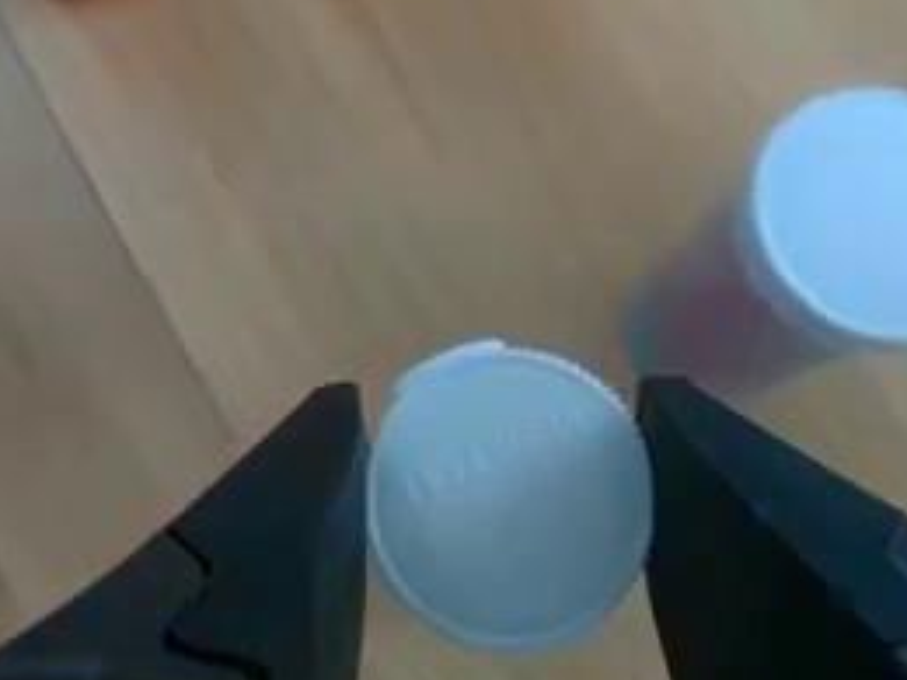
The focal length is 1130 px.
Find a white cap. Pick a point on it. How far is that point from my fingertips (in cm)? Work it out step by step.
Where the fingertips would meet: at (513, 425), depth ≈ 10.9 cm
White cap: at (507, 496), depth ≈ 10.1 cm
Ahead = object depth − fingertip depth = 10.1 − 10.9 = -0.8 cm
Right of the fingertips ≈ -0.1 cm
Down from the fingertips ≈ 0.5 cm
Total distance = √(ahead² + right² + down²) = √((-0.8)² + (-0.1)² + 0.5²) = 0.9 cm
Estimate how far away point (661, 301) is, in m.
0.160
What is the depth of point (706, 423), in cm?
9.4
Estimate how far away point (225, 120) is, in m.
0.175
